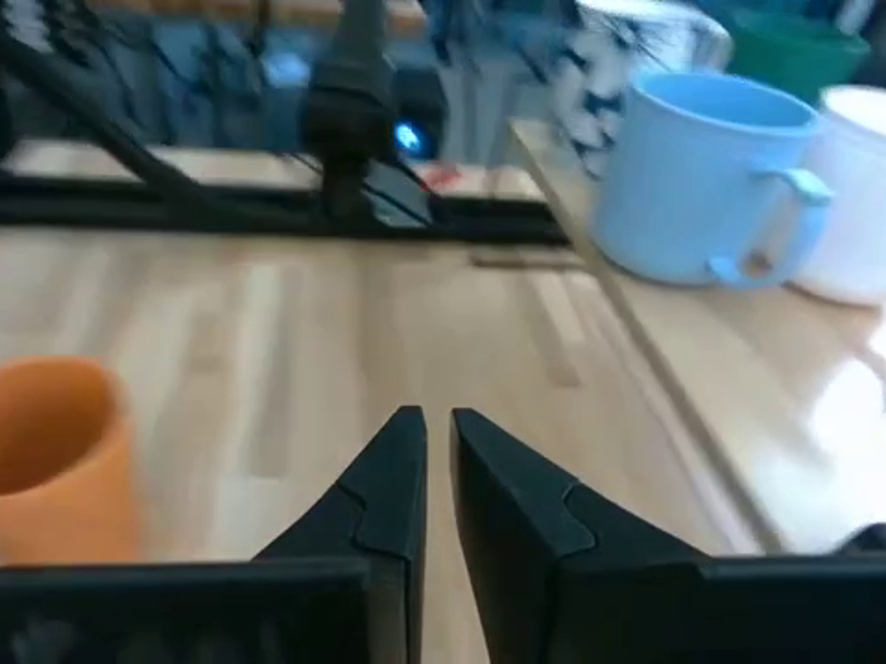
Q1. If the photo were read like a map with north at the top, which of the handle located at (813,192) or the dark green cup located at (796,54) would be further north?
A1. The dark green cup

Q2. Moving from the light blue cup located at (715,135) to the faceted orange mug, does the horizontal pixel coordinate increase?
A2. No

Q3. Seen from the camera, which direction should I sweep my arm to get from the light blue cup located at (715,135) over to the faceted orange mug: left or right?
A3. Left

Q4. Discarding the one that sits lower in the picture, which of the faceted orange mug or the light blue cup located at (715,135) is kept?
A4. The light blue cup

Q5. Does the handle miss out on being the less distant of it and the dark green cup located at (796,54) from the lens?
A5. No

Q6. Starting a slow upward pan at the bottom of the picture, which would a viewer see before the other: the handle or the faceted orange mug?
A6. The faceted orange mug

